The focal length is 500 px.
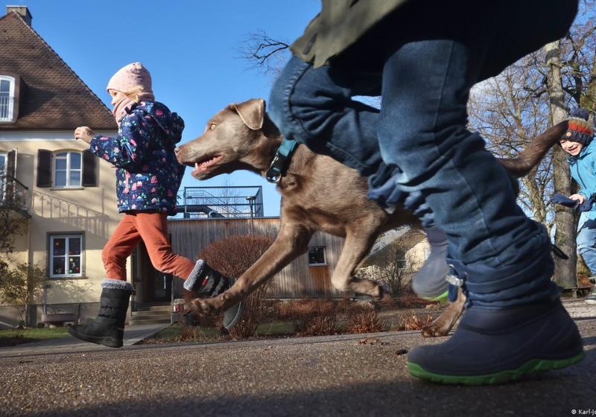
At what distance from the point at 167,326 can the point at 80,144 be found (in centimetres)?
781

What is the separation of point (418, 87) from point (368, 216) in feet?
5.44

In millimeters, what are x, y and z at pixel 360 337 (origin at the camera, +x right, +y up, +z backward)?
(537, -1115, -4305)

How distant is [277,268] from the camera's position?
2932 mm

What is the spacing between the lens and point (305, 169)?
3.03 meters

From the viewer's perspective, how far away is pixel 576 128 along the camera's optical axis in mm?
5258

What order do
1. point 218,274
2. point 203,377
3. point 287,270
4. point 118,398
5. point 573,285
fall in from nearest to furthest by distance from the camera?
point 118,398 → point 203,377 → point 218,274 → point 573,285 → point 287,270

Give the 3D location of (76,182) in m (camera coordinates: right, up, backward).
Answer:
(-8.24, 0.98, -18.55)

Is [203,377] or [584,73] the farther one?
[584,73]

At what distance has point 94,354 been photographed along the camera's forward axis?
405cm

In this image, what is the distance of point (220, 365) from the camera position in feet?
6.20

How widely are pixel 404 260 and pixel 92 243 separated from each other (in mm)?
14490

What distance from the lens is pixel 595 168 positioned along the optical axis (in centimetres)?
516

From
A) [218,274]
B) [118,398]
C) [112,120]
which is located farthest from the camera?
[112,120]

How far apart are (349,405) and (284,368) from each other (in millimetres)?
604

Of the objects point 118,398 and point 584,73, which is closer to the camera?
point 118,398

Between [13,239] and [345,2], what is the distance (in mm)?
19614

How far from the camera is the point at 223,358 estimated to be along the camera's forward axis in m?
2.18

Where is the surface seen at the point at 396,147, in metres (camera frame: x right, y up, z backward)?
(0.28, 0.17, -1.41)

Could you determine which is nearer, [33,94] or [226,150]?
[226,150]

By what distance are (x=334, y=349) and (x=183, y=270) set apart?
165cm

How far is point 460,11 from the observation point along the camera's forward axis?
4.44 feet

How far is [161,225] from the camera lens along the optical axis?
366cm
